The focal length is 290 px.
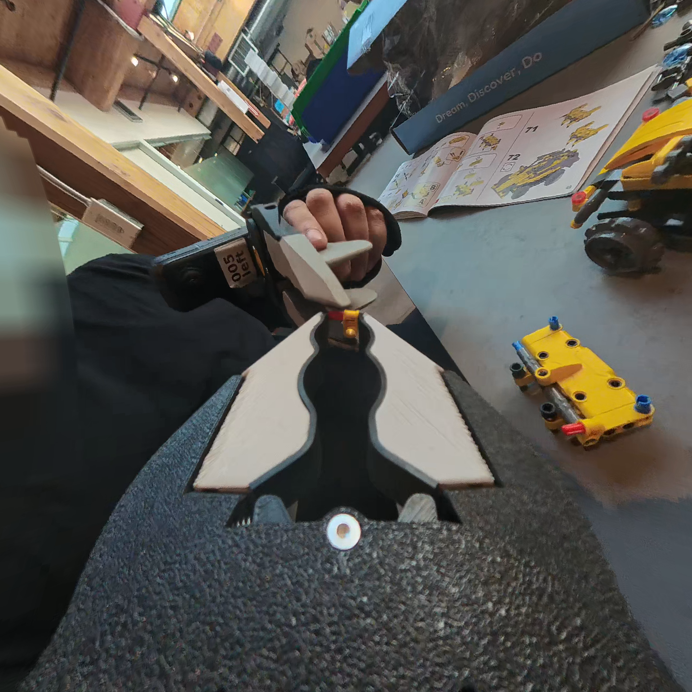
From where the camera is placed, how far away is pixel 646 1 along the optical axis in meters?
0.262

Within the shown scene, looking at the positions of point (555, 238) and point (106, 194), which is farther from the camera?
point (106, 194)

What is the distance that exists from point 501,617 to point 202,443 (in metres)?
0.067

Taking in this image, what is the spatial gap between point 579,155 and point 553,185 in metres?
0.030

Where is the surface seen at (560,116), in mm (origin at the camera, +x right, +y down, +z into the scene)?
(216, -232, 293)

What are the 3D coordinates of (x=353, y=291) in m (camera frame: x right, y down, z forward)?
(0.005, -0.040, 0.213)

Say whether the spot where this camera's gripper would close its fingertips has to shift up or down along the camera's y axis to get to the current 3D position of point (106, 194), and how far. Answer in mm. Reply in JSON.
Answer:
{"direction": "up", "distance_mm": 387}

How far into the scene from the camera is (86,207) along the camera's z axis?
0.754 metres

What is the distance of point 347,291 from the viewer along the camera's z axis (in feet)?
0.705

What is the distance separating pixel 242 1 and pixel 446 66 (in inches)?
291.09

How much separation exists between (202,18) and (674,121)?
7.696m

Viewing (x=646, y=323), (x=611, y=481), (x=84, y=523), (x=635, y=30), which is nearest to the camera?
(x=611, y=481)

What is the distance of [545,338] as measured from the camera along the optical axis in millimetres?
181

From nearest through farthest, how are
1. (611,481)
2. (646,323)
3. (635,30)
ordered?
(611,481) < (646,323) < (635,30)

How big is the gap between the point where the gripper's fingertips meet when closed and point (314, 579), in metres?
0.119

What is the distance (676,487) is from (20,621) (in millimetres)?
364

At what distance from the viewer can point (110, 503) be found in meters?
0.219

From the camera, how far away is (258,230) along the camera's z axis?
0.701 ft

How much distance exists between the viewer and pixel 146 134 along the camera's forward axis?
435.9cm

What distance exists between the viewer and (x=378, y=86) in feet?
2.328

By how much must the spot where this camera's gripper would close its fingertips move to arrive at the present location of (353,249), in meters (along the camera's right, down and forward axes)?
(0.005, -0.045, 0.027)

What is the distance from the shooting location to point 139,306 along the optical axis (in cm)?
31.3

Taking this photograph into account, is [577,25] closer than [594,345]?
No

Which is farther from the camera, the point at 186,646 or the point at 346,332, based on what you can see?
the point at 346,332

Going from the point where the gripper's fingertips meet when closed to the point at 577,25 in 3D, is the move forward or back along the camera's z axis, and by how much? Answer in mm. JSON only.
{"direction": "forward", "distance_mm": 141}

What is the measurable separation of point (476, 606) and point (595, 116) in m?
0.388

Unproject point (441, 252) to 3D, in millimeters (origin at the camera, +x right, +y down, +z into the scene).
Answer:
(109, -106, 331)
